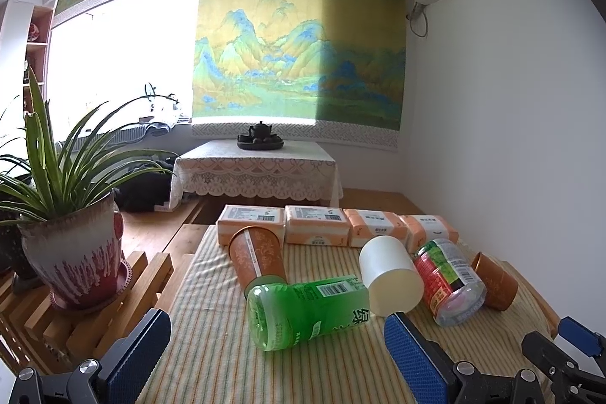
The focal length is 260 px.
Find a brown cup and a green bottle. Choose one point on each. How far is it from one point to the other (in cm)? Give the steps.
Brown cup: pixel (494, 282), depth ≈ 27.1 cm
Green bottle: pixel (306, 311), depth ≈ 23.0 cm
Gap across the image ≈ 28.1 cm
Depth gap = 27.1 − 23.0 = 4.1 cm
Total distance = √(gap across the image² + depth gap²) = √(28.1² + 4.1²) = 28.4 cm
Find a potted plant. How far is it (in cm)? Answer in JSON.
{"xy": [73, 250], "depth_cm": 22.9}
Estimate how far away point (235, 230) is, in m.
0.421
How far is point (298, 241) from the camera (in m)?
0.445
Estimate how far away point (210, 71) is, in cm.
144.5
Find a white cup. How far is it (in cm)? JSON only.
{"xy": [390, 275], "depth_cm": 26.8}
